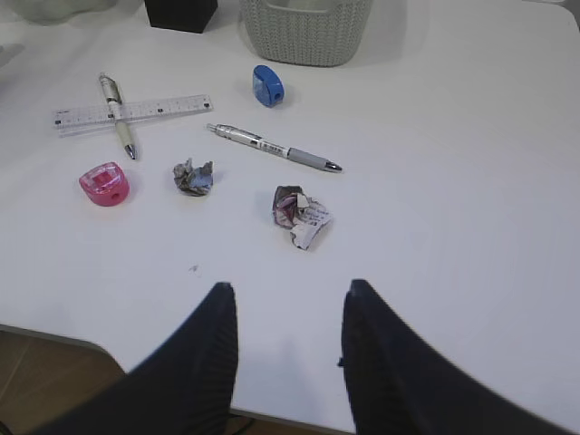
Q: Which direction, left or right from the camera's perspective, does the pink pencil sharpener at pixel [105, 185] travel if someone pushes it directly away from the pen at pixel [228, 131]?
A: left
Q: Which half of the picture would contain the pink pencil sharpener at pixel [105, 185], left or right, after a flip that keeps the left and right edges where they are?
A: left
